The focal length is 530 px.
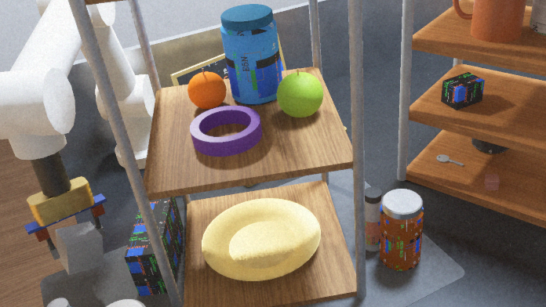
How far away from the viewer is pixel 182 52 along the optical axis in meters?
1.274

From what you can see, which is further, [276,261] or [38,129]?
[276,261]

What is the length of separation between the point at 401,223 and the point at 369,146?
40.5 centimetres

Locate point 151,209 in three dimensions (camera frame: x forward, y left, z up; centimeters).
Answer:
(70.1, 15.9, -7.4)

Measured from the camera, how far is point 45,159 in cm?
78.8

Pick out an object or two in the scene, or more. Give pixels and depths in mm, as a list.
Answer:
- plate (260,240): 961 mm
- jar (401,229): 820 mm

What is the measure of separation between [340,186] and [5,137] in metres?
0.617

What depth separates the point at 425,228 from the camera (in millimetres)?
957

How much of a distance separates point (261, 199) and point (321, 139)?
312 millimetres

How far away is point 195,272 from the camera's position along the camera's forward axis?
0.919m

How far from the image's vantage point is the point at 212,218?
103.4 centimetres

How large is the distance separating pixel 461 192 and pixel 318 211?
0.281m

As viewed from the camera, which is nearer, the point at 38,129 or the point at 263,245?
the point at 38,129

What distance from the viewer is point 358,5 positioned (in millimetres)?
574

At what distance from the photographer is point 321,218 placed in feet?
3.271

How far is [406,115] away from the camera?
995mm

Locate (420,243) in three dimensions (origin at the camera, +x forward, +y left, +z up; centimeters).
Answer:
(85.5, -24.2, -14.8)
